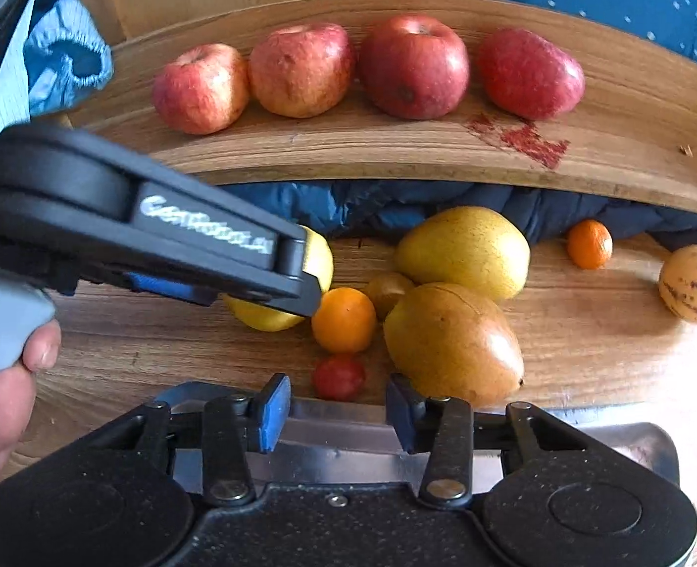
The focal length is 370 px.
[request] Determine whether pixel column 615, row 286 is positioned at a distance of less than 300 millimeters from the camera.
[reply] yep
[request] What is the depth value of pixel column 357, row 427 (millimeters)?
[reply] 162 millimeters or so.
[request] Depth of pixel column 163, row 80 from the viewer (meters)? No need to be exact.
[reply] I'd say 0.18 meters.
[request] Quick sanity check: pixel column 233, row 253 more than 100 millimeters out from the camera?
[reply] nope
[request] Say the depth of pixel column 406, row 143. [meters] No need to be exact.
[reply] 0.19 meters or so.
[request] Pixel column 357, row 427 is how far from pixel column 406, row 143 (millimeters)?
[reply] Roughly 150 millimeters.
